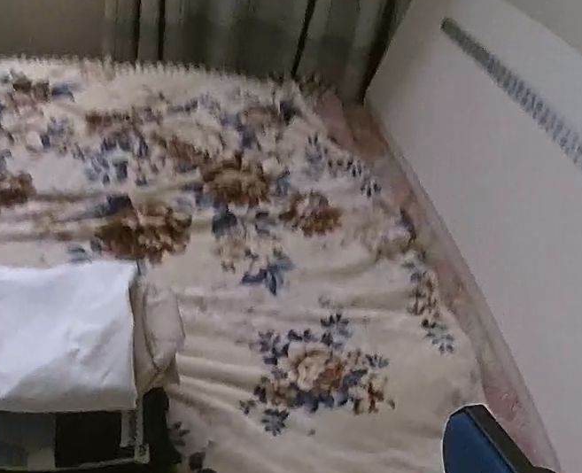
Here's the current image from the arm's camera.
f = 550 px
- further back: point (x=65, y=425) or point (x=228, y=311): point (x=228, y=311)
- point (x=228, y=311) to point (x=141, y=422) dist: 28 cm
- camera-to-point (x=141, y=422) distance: 53 cm
